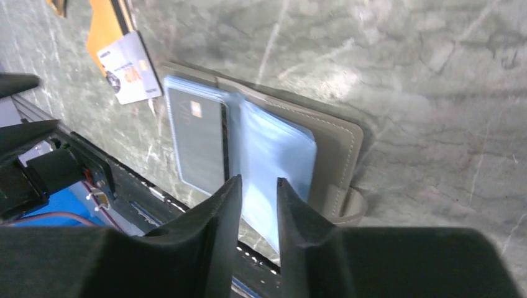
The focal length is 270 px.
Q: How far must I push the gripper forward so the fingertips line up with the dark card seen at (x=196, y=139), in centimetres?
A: 5.2 cm
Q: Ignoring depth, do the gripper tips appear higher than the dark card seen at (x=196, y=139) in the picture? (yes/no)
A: no
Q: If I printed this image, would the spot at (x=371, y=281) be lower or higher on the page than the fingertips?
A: lower
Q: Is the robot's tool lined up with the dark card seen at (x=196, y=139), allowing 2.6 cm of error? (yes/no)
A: no
